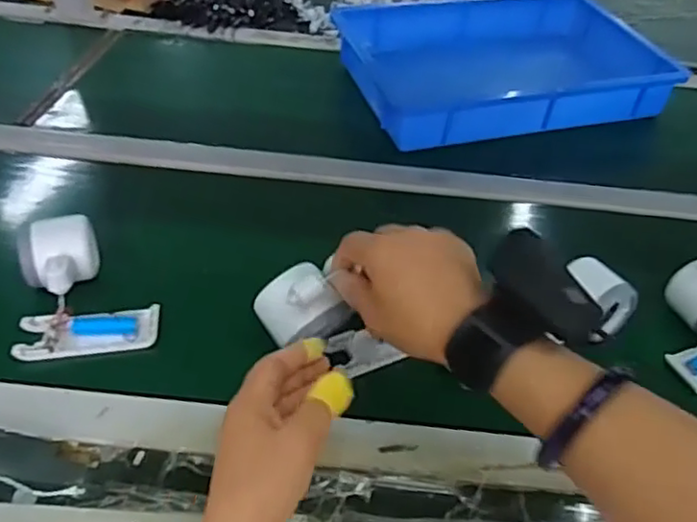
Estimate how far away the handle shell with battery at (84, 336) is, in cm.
51.1
